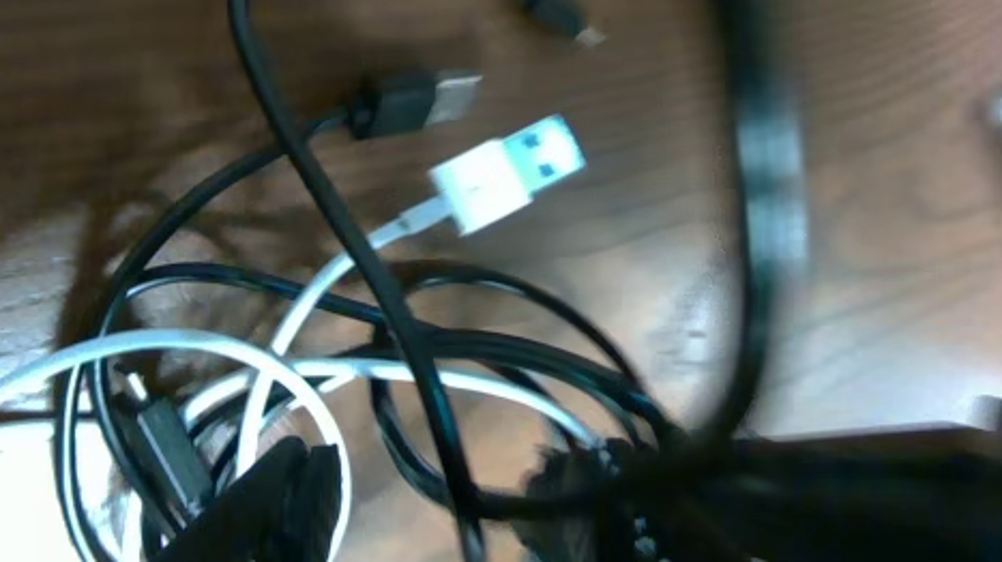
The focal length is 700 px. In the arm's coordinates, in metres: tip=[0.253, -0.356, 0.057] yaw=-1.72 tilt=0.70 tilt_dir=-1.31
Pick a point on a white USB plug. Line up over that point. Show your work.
White USB plug: pixel (490, 179)
Spot straight below the gripper: (287, 361)
Gap right in the picture ≈ 0.062 m
Gap up in the picture ≈ 0.031 m
Picture right, in the arm's axes = (cos(yaw), sin(yaw)) = (cos(-1.72), sin(-1.72)) = (-0.149, -0.989)
Picture up, in the arm's axes = (-sin(yaw), cos(yaw)) = (0.989, -0.149)
Move = gap right * picture right + gap up * picture up = 0.062 * (-0.149, -0.989) + 0.031 * (0.989, -0.149) = (0.021, -0.066) m
Target = tip + move = (0.253, -0.356) + (0.021, -0.066) = (0.274, -0.422) m
Distance to move = sqrt(0.021^2 + (-0.066)^2) = 0.069 m
Lined up already (within 0.02 m)? 0.069 >= 0.02, so no
